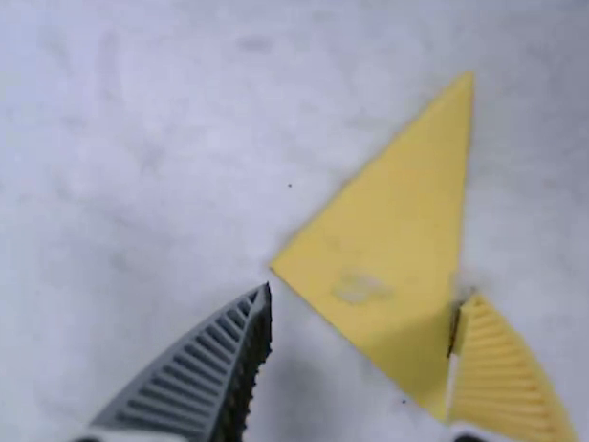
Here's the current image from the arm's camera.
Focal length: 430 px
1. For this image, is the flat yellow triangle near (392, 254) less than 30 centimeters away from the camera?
yes
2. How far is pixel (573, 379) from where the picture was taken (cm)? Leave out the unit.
12.5
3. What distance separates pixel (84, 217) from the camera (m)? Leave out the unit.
0.134
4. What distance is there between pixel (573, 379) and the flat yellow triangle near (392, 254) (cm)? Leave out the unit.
6.6
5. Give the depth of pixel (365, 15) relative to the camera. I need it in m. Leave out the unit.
0.105
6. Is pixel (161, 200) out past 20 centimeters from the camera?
no
